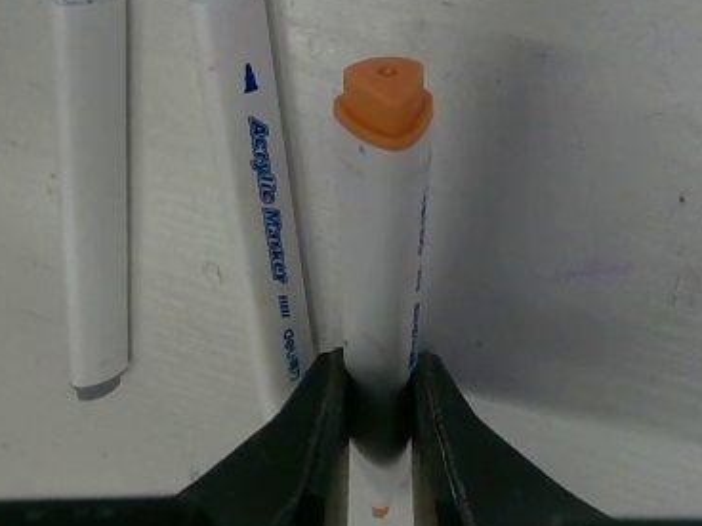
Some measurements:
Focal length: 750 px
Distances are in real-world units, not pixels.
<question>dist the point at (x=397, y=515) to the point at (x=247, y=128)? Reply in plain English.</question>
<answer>Somewhere around 10.1 centimetres.</answer>
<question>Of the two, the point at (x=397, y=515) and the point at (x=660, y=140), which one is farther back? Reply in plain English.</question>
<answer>The point at (x=397, y=515) is more distant.</answer>
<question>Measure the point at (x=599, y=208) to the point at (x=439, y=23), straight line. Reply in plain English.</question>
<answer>Estimated: 4.0 centimetres.</answer>
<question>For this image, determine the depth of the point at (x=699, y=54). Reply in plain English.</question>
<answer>That's 10.3 centimetres.</answer>
